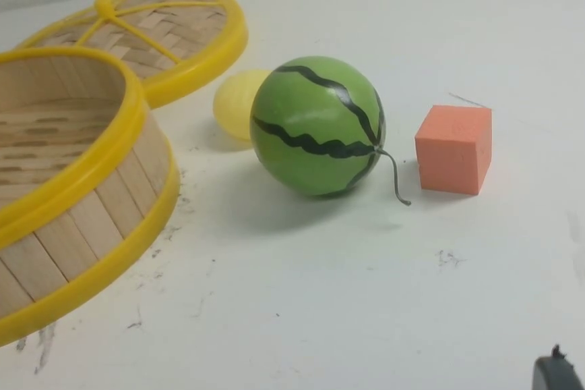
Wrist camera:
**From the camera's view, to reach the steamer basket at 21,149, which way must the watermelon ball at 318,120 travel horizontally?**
left

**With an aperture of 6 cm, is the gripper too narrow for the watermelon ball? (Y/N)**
Y

